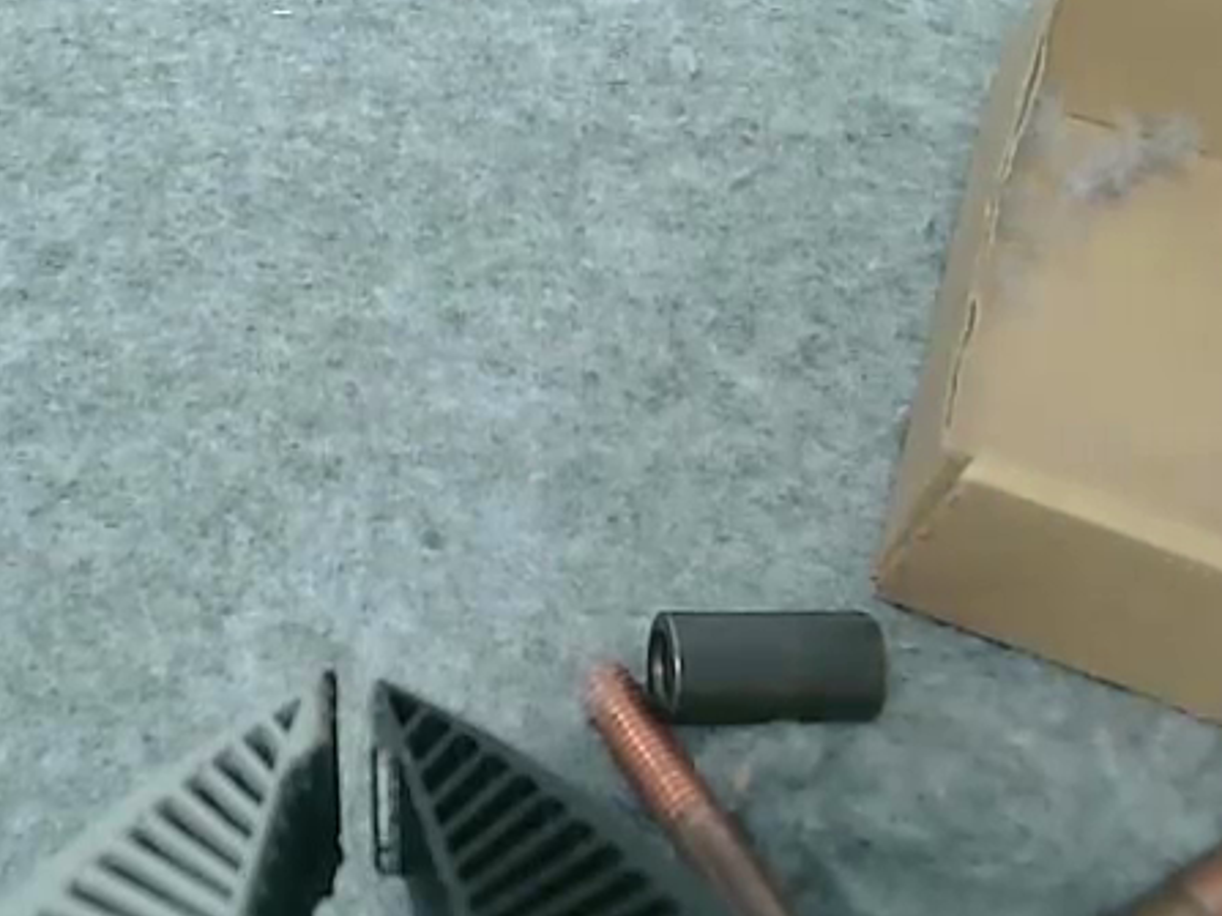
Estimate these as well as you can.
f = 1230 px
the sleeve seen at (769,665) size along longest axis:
0.037 m.
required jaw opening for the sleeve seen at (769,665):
0.017 m.
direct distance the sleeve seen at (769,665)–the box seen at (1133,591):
0.056 m.
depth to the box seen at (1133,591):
0.187 m.
